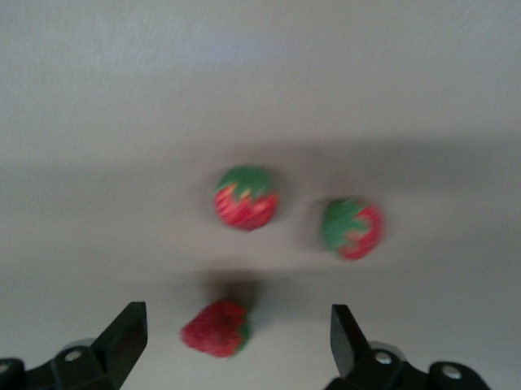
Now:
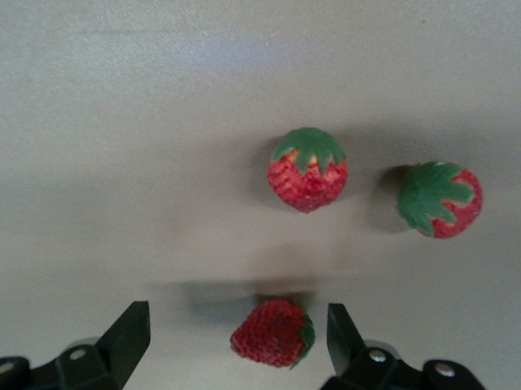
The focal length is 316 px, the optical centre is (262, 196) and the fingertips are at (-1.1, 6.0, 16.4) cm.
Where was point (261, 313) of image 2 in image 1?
[207, 312]
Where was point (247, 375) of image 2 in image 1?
[197, 364]
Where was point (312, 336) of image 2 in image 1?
[249, 333]
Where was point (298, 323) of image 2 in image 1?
[238, 321]
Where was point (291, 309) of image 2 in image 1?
[234, 309]
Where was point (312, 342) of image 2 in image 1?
[249, 337]
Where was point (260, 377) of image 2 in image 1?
[206, 364]
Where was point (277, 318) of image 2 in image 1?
[220, 317]
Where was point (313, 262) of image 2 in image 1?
[253, 270]
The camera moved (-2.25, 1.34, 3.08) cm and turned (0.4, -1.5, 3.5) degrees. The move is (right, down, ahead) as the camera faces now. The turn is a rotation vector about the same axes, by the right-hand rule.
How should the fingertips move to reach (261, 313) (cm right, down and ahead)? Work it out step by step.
Same point in image 1: (207, 312)
Lens distortion: small
Without the rotation = (207, 312) rotated by (-0.4, 1.5, -3.5) degrees = (223, 317)
Parallax in x = 223 − 261 = -38 px
Pixels from centre = 223 − 262 = -39 px
Depth = (focal length × move right − pixels from centre × move ahead) / parallax = (316 × (-2.25) − (-39) × 3.08) / (-38) = (-711 − (-120.12)) / (-38) = -590.88 / (-38) = 15.5 cm
Right of the camera = (x − centre x) × depth / focal length = (261 − 262) × 15.5 / 316 = 0.0 cm
Down from the camera = (y − centre y) × depth / focal length = (313 − 196) × 15.5 / 316 = 5.7 cm
Offset = (right, down, depth) − fingertips = (0.0, 5.7, 15.5) − (-1.1, 6.0, 16.4) = (1.1, -0.3, -0.9) cm
Between the fingers? yes
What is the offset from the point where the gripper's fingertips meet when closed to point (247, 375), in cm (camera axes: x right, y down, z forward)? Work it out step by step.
Same point in image 1: (197, 364)
Lens distortion: small
Without the rotation = (197, 364) rotated by (-0.4, 1.5, -3.5) degrees = (216, 369)
Parallax in x = 216 − 247 = -31 px
Pixels from centre = 216 − 262 = -46 px
Depth = (focal length × move right − pixels from centre × move ahead) / parallax = (316 × (-2.25) − (-46) × 3.08) / (-31) = (-711 − (-141.68)) / (-31) = -569.32 / (-31) = 18.4 cm
Right of the camera ≈ -0.9 cm
Down from the camera ≈ 10.6 cm
Offset = (right, down, depth) − fingertips = (-0.9, 10.6, 18.4) − (-1.1, 6.0, 16.4) = (0.2, 4.6, 2.0) cm
Between the fingers? no
